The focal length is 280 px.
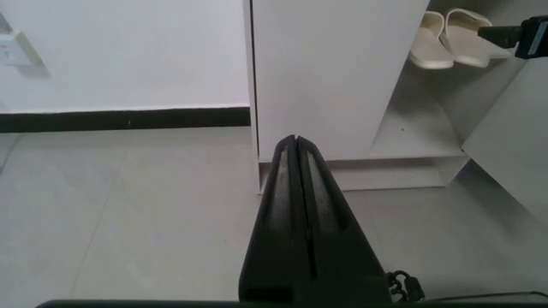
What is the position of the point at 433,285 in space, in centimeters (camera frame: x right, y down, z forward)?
(27.8, 22.1, 47.8)

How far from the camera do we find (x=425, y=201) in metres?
0.581

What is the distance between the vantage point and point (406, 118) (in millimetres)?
553

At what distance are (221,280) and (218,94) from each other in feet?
1.283

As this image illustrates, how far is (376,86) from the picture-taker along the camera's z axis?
0.385 meters

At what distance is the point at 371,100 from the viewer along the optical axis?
0.402 metres

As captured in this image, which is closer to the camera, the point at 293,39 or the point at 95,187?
the point at 293,39

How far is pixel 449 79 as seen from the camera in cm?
54.3

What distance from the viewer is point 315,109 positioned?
1.332ft

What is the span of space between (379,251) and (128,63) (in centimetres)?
62.0

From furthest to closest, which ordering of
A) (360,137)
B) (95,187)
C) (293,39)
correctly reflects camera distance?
(95,187)
(360,137)
(293,39)

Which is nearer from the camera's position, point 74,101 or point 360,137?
point 360,137

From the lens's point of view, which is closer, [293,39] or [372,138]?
[293,39]

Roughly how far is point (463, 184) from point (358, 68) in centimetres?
42.9

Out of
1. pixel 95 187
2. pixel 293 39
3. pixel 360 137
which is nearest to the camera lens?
pixel 293 39

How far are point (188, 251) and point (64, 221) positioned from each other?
26.2 centimetres

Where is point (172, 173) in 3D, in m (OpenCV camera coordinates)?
(-0.218, 0.034, 0.608)

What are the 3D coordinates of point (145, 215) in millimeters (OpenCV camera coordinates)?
(-249, 113, 547)

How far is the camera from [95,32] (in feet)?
1.723

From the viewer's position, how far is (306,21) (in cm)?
31.3

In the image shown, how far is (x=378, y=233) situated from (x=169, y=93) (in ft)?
1.752

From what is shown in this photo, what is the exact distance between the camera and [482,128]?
461 mm

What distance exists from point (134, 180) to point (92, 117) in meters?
0.198
